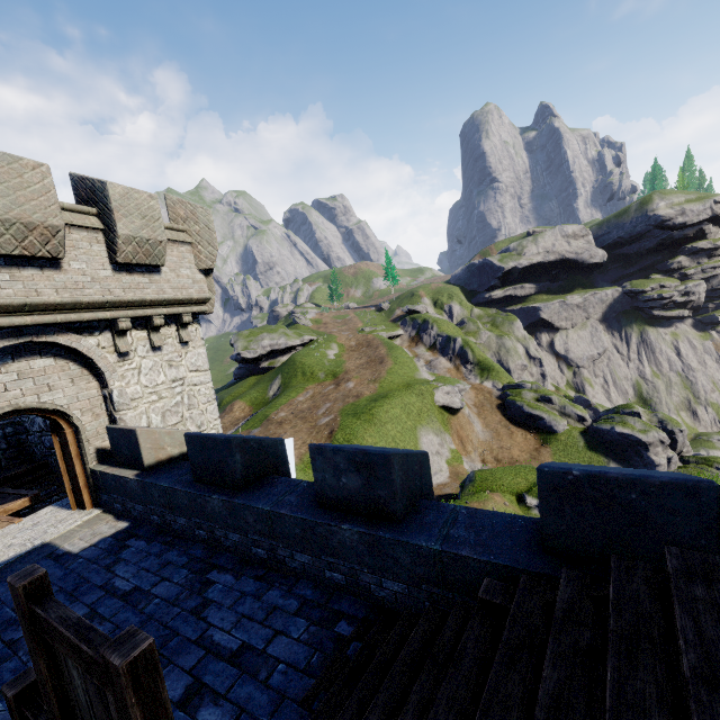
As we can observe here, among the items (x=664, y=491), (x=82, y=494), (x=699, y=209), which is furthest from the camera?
(x=699, y=209)

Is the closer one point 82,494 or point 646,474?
point 646,474

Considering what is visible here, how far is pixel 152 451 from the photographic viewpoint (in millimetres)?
7883

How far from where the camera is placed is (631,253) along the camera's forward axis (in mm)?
67875

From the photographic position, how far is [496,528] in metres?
4.30

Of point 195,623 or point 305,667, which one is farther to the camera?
point 195,623

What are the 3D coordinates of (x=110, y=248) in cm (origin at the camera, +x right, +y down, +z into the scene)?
(-593, -266, 856)

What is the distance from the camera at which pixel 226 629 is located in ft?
15.4

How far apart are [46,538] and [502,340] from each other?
6000 centimetres

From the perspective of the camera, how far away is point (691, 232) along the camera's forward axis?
6250 cm

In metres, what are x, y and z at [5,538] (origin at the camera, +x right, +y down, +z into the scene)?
(-7.75, 3.89, 7.86)

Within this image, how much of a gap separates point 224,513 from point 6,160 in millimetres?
7481

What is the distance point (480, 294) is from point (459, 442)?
1652 inches

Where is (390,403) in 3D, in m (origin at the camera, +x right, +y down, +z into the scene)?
(3.01, 4.21, 35.03)

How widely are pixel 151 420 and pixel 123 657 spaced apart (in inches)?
389

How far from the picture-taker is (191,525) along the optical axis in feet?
22.0

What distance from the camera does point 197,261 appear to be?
1116 cm

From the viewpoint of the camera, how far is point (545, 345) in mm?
66250

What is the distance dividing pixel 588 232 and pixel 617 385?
2861 cm

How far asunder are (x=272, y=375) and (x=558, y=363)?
5008 centimetres

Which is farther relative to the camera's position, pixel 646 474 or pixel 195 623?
pixel 195 623

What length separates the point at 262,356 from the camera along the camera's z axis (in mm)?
57500

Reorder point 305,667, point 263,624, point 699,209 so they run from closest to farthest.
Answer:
point 305,667
point 263,624
point 699,209
